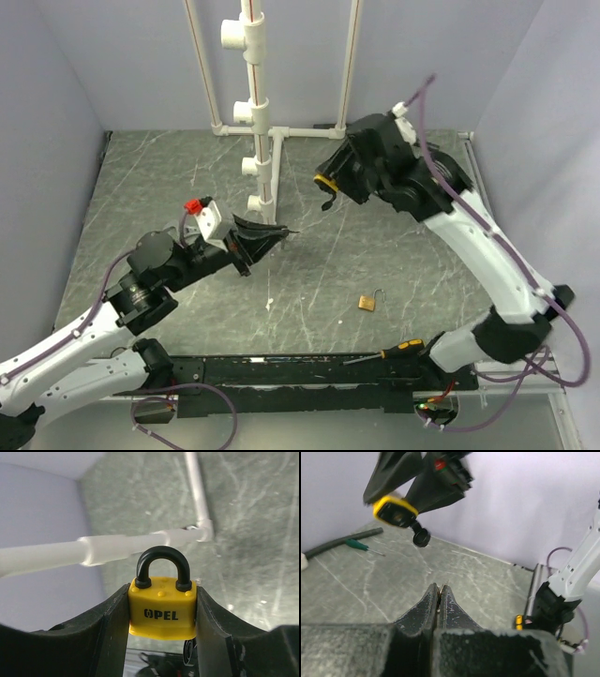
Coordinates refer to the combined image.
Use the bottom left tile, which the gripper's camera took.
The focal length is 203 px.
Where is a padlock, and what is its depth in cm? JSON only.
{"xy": [163, 608], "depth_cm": 12.5}
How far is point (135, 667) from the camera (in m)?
0.750
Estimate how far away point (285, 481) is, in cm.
38.6
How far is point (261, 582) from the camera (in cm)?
43.8
